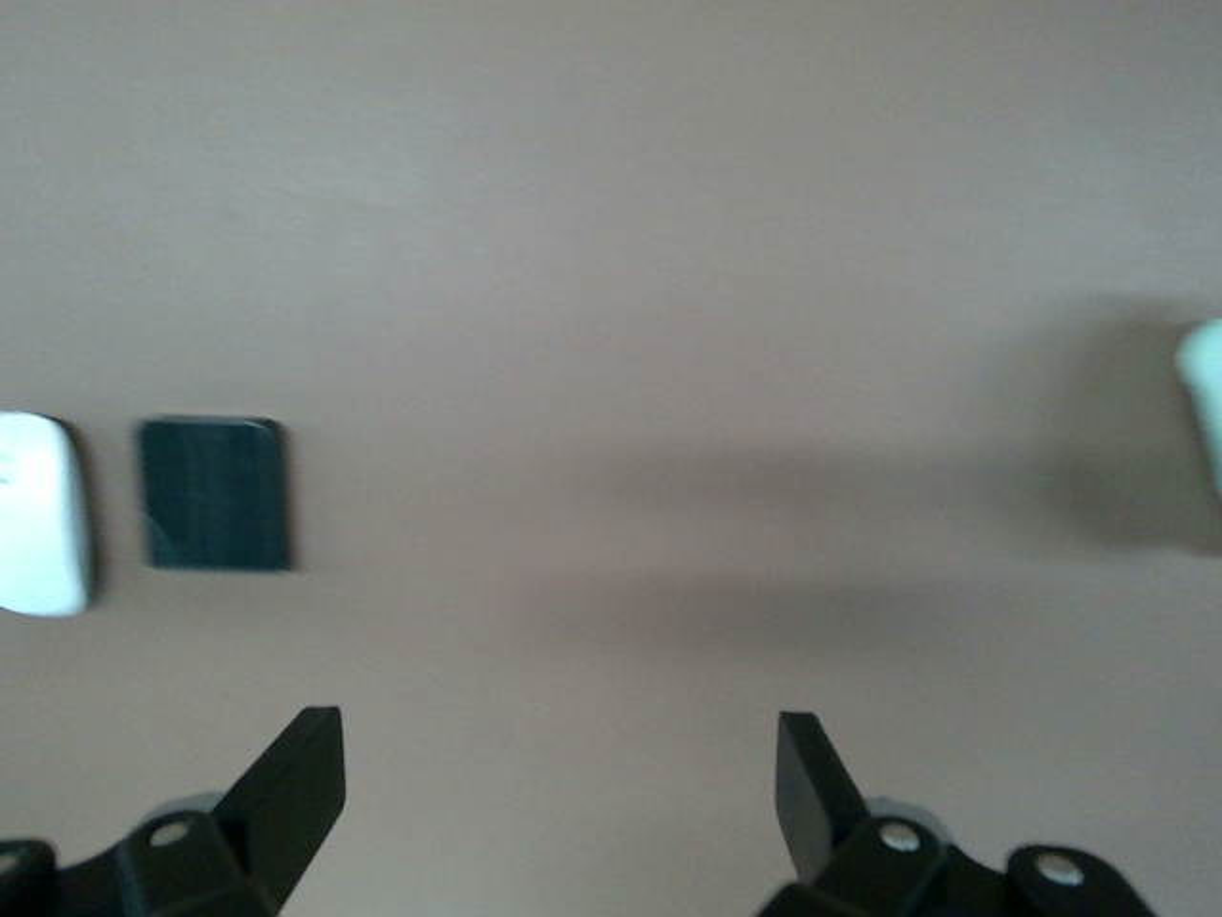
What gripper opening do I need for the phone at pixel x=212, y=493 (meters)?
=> approx. 0.076 m
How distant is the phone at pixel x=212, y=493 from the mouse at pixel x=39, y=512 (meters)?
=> approx. 0.092 m
